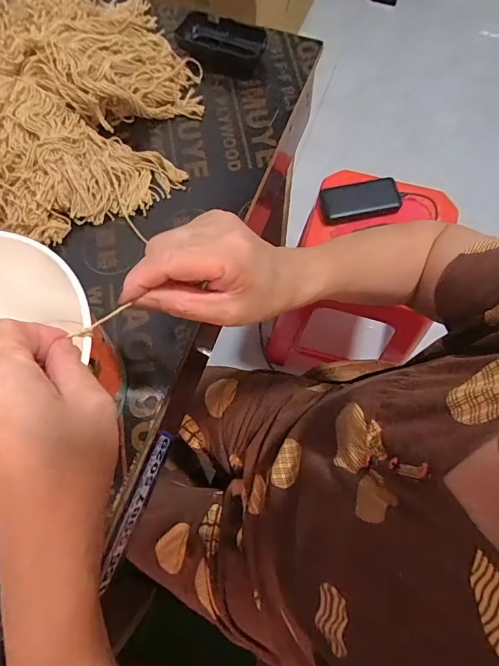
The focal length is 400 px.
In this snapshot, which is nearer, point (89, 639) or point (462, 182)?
point (89, 639)

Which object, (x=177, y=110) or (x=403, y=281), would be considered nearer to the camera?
(x=403, y=281)

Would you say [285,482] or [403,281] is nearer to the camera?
[403,281]

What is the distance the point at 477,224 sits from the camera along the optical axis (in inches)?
66.28

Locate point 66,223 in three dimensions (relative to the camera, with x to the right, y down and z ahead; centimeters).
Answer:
(-19.2, -11.5, 42.1)

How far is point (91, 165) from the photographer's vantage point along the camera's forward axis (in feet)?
1.383

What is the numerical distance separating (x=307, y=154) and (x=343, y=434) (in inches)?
57.78

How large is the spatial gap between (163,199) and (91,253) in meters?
0.096

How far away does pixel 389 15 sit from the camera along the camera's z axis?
1713mm

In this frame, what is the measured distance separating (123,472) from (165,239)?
0.214 meters

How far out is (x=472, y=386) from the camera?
276 mm

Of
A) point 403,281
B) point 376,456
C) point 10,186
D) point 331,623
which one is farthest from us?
point 10,186

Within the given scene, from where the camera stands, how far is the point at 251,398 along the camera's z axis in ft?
1.916

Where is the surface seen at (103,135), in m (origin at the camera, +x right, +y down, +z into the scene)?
(-0.165, -0.222, 0.453)

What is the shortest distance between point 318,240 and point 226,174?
0.412 meters

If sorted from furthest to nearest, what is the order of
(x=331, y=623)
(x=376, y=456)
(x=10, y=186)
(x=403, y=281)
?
(x=10, y=186) > (x=403, y=281) > (x=376, y=456) > (x=331, y=623)

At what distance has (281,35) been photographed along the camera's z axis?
50.2 cm

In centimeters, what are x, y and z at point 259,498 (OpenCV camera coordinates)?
(1.2, 21.0, 50.9)

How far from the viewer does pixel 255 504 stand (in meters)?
0.506

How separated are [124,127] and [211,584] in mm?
555

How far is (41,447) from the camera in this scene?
0.170 m

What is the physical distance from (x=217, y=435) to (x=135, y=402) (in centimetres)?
26.0

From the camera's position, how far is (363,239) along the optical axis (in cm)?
37.0
